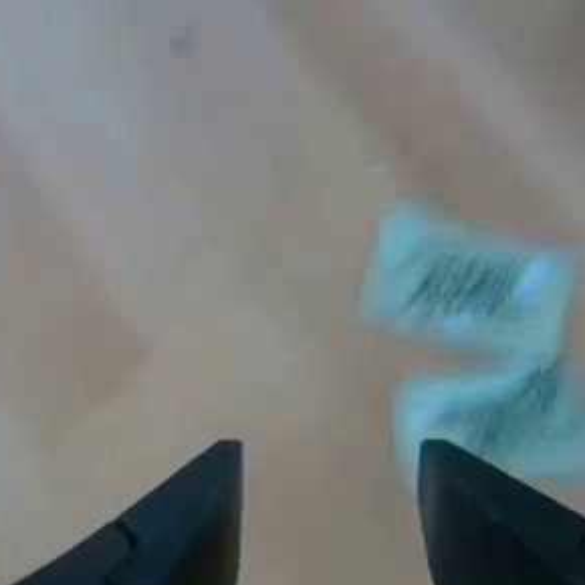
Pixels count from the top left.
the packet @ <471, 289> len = 0.058 metres.
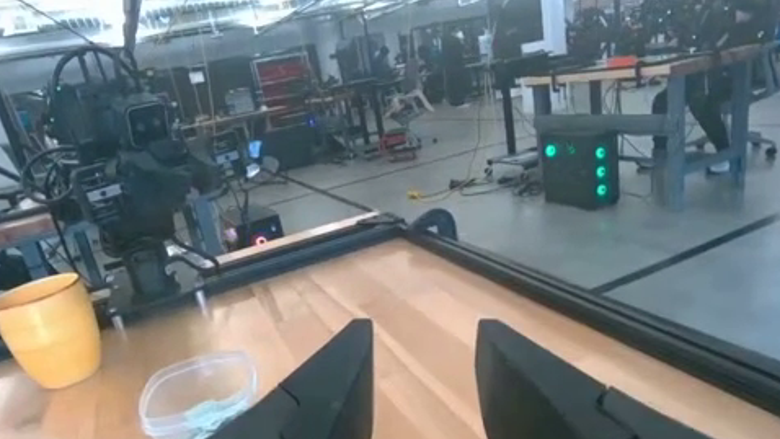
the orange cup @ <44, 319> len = 0.119 metres.
